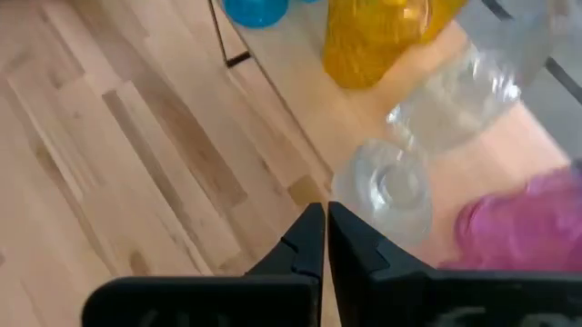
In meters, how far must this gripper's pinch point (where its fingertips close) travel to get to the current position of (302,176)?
0.285

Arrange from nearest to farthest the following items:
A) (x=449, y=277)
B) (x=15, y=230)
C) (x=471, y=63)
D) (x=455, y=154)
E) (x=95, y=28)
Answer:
(x=449, y=277) → (x=471, y=63) → (x=455, y=154) → (x=15, y=230) → (x=95, y=28)

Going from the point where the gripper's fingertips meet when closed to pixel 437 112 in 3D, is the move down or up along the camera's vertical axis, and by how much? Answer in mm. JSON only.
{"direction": "up", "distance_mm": 53}

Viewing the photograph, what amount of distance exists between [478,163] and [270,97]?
0.887 feet

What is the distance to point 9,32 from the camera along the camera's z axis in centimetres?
40.9

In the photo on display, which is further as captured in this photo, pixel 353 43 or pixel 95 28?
pixel 95 28

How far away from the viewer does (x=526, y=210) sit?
0.632 feet

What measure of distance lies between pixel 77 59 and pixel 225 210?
299 mm

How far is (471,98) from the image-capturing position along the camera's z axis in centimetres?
18.8

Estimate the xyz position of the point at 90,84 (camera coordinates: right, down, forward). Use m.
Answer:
(-0.282, -0.108, 0.400)

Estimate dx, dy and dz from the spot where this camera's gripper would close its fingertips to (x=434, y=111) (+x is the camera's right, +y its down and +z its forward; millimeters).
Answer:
(84, -54, 93)

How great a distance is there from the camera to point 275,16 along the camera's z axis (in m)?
0.269

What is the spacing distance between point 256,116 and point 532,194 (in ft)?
1.025

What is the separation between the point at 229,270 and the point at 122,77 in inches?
11.84

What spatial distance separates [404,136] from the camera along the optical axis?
0.252 m

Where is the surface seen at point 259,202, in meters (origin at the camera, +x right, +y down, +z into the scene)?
(-0.047, 0.050, 0.381)

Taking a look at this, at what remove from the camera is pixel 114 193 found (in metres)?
0.369

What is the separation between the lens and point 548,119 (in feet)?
4.636

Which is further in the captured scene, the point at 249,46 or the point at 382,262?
the point at 249,46

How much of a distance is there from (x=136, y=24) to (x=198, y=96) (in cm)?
15.0

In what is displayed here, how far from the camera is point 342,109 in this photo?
261 mm

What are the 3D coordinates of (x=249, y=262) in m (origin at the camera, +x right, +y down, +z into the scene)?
(-0.057, 0.122, 0.362)

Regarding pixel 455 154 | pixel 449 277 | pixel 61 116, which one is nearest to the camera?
pixel 449 277

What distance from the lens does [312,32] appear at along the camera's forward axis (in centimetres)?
27.8

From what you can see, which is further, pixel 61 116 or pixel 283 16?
pixel 61 116

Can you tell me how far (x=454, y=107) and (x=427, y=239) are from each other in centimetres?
10.9

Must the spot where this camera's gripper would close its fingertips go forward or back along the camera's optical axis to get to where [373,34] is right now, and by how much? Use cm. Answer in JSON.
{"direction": "forward", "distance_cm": 8.7}
